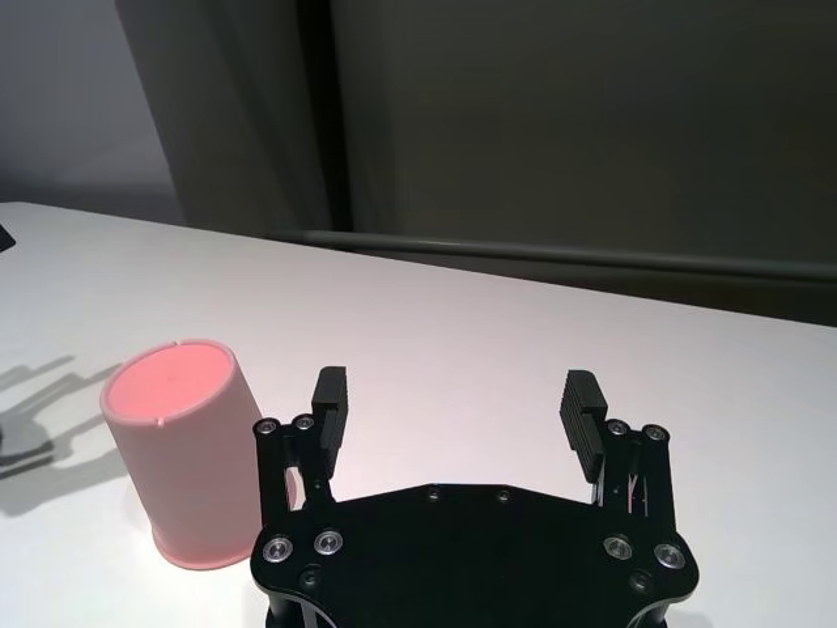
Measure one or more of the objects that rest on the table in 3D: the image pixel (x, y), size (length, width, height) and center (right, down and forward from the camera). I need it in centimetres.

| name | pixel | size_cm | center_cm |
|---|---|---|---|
| pink cup | [181, 416] | [5.3, 5.2, 8.5] | [-9.1, 6.2, 22.0] |

